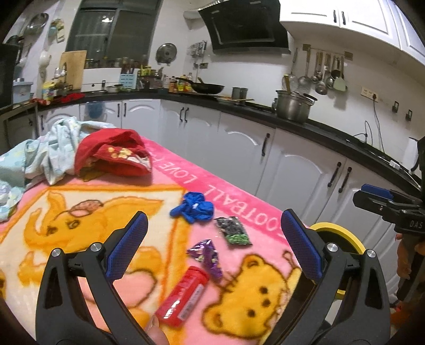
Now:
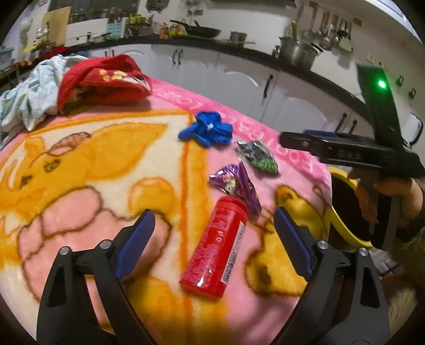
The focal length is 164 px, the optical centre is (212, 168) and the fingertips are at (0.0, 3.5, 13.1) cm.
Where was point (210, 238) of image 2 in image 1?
[175, 292]
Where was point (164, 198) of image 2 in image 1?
[154, 262]
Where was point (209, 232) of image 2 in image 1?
[175, 288]
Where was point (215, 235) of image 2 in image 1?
[179, 290]
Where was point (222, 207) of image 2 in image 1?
[188, 273]
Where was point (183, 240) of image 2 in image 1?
[163, 290]
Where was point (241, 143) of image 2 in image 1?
[219, 220]
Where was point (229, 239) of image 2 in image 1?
[187, 294]
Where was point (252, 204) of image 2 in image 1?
[213, 272]
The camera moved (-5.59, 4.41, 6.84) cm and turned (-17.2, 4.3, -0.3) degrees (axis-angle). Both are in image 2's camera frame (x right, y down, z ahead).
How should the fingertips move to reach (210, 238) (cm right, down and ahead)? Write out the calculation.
In image 1: (175, 292)
Lens distortion: too large to triangulate
Depth ≈ 11.7 cm
Right of the camera ≈ -0.2 cm
Down from the camera ≈ 5.4 cm
From the fingertips = (right, down, depth) - fingertips = (-0.2, 5.4, 11.7) - (0.0, 3.5, 13.1) = (-0.2, 1.9, -1.4) cm
Between the fingers? maybe
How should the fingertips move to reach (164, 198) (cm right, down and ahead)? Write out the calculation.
In image 1: (154, 262)
Lens distortion: too large to triangulate
Depth ≈ 16.7 cm
Right of the camera ≈ -5.1 cm
Down from the camera ≈ 3.1 cm
From the fingertips = (right, down, depth) - fingertips = (-5.1, 3.1, 16.7) - (0.0, 3.5, 13.1) = (-5.1, -0.4, 3.6) cm
Between the fingers? no
